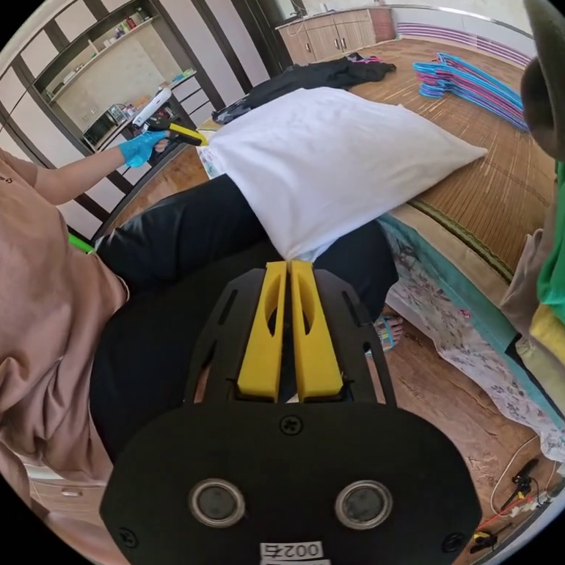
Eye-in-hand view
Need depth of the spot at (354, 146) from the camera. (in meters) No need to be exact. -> 0.27 m.
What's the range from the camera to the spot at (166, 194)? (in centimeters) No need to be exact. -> 180 cm.
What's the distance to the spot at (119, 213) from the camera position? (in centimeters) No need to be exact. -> 225 cm.
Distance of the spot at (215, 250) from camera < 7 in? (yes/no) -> No.
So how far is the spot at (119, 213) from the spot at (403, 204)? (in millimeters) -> 3283 mm.
